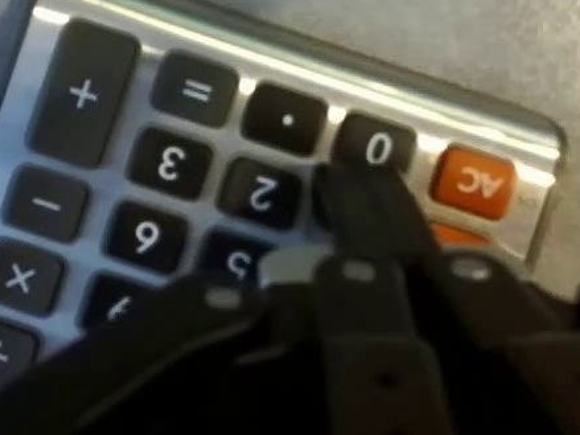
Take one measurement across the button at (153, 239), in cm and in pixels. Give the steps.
Real span ≈ 1.4 cm
Edge pixels: (111, 225), (183, 250)
Span in pixels = √((183 - 111)² + (250 - 225)²) = 76 px
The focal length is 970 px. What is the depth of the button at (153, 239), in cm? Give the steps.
Depth = focal length · real span / span in pixels = 970 · 1.4 / 76 = 17.9 cm
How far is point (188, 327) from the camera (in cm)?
11.4
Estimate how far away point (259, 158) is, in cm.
17.7
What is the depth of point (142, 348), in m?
0.11
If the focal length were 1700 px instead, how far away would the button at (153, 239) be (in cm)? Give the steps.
Depth = focal length · real span / span in pixels = 1700 · 1.4 / 76 = 31.3 cm
